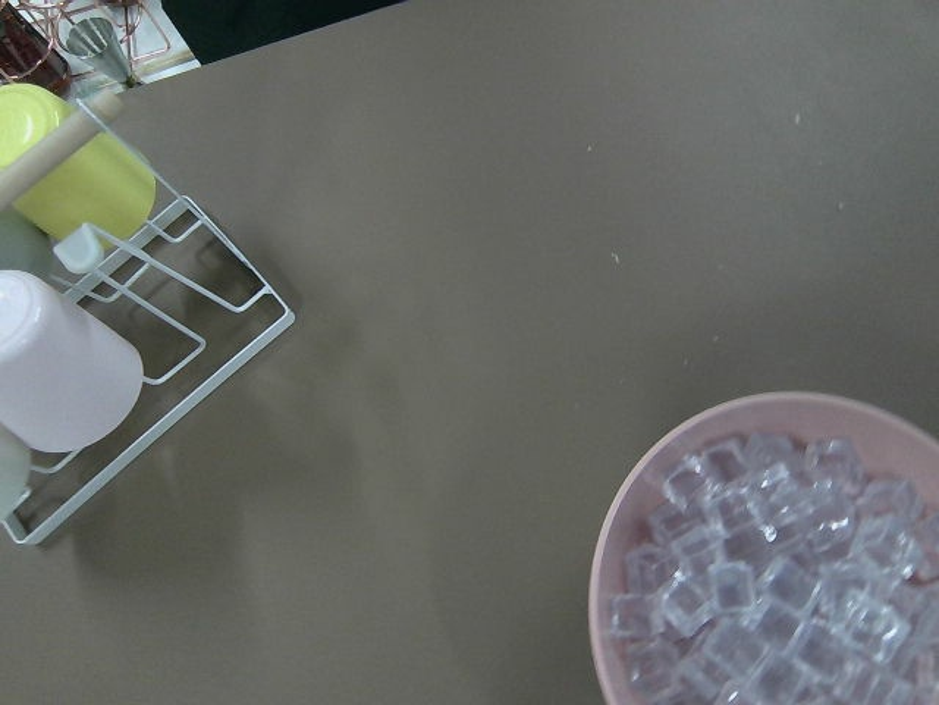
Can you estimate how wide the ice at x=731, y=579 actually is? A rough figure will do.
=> 2 cm.
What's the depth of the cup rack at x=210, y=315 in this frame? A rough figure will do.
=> 49 cm.
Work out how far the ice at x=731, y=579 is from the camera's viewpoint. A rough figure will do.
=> 34 cm.
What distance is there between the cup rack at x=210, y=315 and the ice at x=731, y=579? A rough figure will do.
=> 38 cm.
